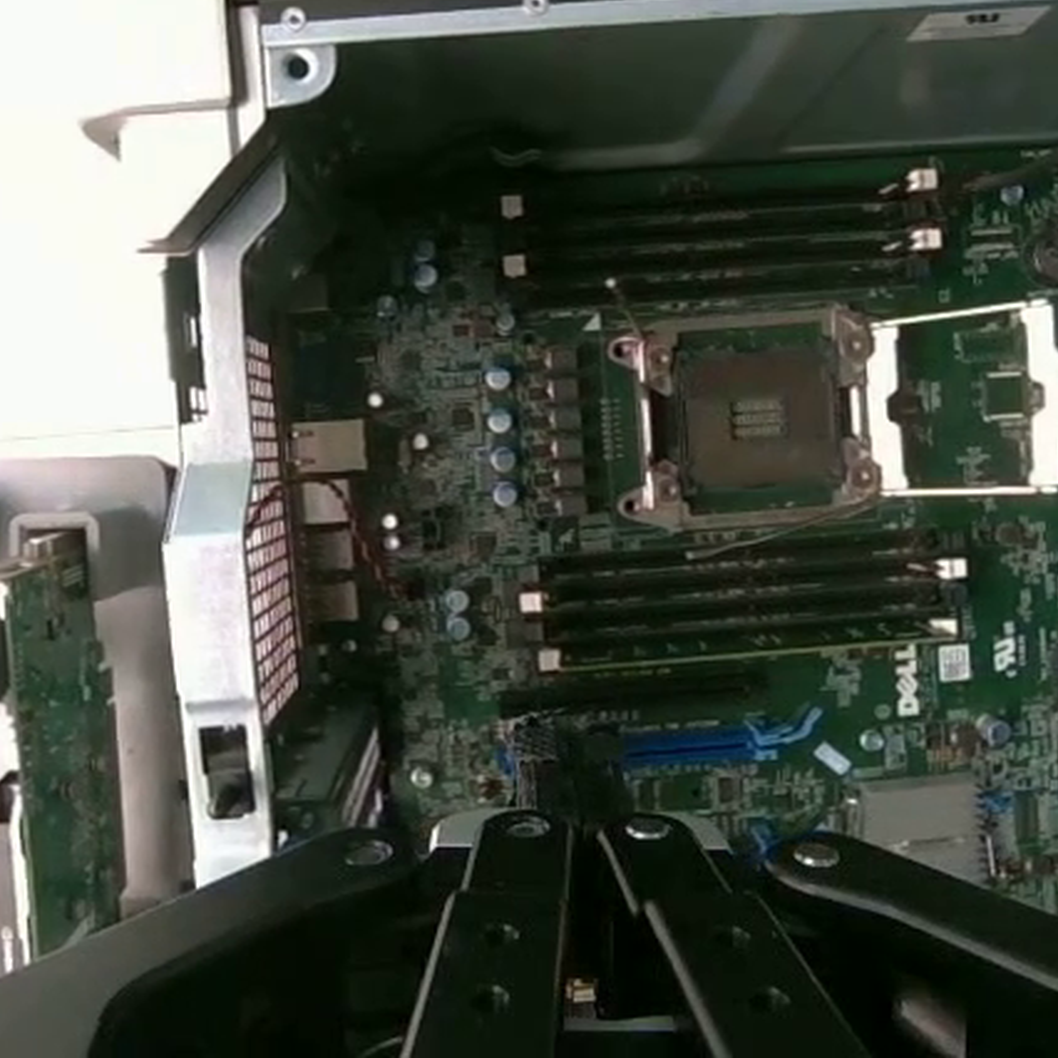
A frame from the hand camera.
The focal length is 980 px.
Suppose a toy car drives from the CPU socket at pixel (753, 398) straight to the photo's left side. Does it have to cross the middle of the photo?
yes
To get the CPU socket out of the picture by the longest sideways route, do I slide it right or left?
left
